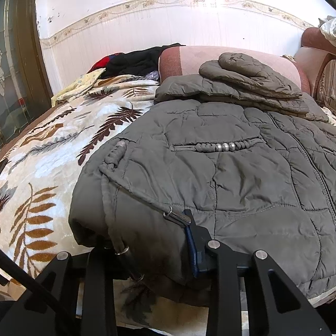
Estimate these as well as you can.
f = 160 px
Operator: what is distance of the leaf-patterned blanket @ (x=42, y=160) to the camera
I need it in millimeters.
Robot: The leaf-patterned blanket @ (x=42, y=160) sits about 245 millimeters away.
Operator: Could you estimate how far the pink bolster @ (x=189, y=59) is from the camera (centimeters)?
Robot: That's 58.1 centimeters.
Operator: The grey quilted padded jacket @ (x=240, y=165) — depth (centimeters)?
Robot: The grey quilted padded jacket @ (x=240, y=165) sits about 15.8 centimeters away.
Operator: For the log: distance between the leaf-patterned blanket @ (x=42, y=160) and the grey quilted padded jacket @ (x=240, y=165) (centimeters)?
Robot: Close to 34.2 centimeters.
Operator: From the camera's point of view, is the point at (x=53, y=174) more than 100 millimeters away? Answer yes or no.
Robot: Yes
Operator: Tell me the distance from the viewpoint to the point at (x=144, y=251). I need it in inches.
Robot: The camera is 3.0 inches from the point at (x=144, y=251).
